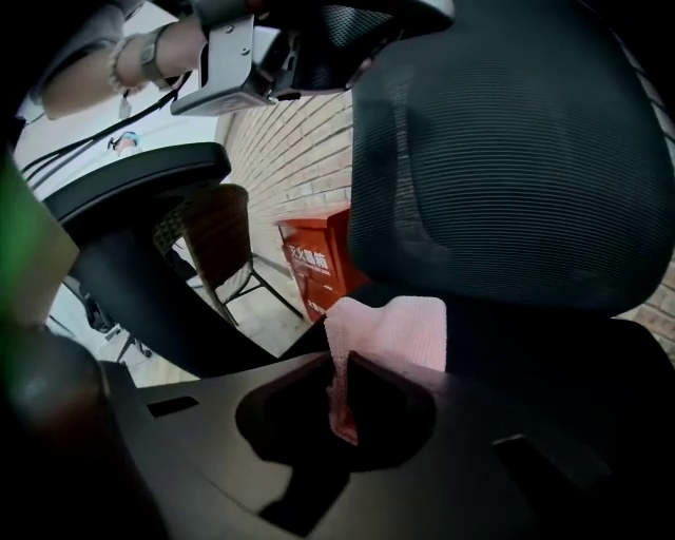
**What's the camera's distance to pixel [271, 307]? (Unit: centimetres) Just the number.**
94.4

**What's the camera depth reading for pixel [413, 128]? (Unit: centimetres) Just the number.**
11.0

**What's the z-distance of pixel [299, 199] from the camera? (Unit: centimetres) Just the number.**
75.2

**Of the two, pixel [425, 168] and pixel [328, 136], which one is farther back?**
pixel [328, 136]

